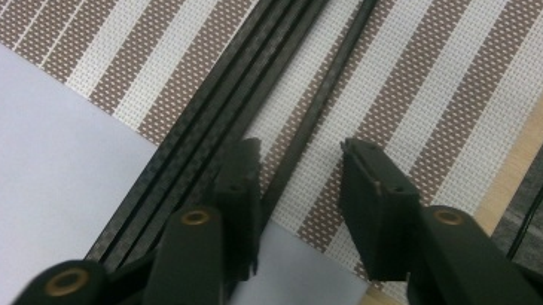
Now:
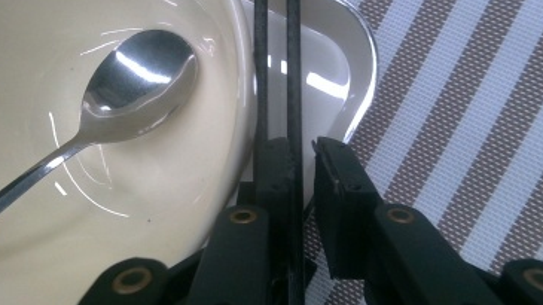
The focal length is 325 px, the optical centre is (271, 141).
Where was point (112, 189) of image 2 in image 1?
out of view
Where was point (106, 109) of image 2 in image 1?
out of view
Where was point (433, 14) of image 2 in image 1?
out of view
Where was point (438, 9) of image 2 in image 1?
out of view
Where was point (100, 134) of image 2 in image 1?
out of view
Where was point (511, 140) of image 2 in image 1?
out of view
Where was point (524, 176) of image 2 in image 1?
out of view
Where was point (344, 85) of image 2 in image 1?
out of view
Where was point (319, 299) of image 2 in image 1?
out of view
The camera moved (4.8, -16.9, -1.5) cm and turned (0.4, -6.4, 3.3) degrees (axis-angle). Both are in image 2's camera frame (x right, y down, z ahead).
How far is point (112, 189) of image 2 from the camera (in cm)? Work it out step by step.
Match in image 1: out of view, so can't triangulate
Estimated depth ≈ 10.9 cm
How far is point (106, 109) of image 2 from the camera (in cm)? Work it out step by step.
Match in image 1: out of view, so can't triangulate
Estimated depth ≈ 9.6 cm
